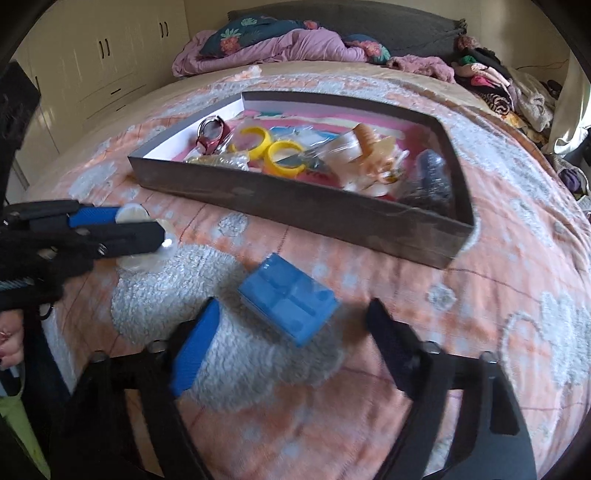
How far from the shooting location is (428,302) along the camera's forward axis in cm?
11.2

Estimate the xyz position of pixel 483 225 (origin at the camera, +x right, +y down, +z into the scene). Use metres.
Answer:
(0.157, -0.014, 0.138)

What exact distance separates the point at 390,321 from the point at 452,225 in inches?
2.41

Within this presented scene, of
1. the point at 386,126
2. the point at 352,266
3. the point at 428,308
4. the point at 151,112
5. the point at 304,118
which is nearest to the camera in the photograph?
the point at 428,308

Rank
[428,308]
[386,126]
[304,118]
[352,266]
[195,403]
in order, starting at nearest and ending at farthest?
[195,403] < [428,308] < [352,266] < [386,126] < [304,118]

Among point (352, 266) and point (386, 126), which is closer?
point (352, 266)

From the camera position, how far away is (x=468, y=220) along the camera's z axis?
102 mm

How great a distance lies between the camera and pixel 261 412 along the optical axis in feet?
0.288

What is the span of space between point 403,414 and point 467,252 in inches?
4.52

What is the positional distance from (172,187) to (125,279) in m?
0.091

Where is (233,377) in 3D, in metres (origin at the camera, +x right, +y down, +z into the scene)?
(-0.031, 0.070, 0.100)

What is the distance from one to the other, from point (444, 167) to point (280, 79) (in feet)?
1.981

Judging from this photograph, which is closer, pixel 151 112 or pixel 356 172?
pixel 356 172

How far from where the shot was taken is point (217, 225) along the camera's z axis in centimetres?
16.0

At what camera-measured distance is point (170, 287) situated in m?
0.133

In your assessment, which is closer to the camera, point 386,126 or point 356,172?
point 356,172

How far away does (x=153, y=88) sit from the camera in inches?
65.45

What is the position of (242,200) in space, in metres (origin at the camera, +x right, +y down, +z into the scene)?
(-0.036, -0.030, 0.155)

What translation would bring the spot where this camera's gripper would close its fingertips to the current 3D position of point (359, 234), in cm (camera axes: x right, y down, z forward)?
(3.9, -4.2, 0.5)

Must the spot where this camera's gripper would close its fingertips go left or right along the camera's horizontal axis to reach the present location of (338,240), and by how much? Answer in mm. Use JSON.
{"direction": "right", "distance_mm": 28}

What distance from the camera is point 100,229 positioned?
7.9cm

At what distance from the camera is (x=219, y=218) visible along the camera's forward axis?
0.536ft

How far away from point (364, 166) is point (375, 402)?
13.9cm

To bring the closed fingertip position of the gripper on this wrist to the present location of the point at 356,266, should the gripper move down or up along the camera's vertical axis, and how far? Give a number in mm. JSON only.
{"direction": "up", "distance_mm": 22}

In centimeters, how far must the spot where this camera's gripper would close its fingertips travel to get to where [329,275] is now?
2.7

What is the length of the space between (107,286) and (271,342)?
0.454 ft

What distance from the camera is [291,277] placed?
0.362 ft
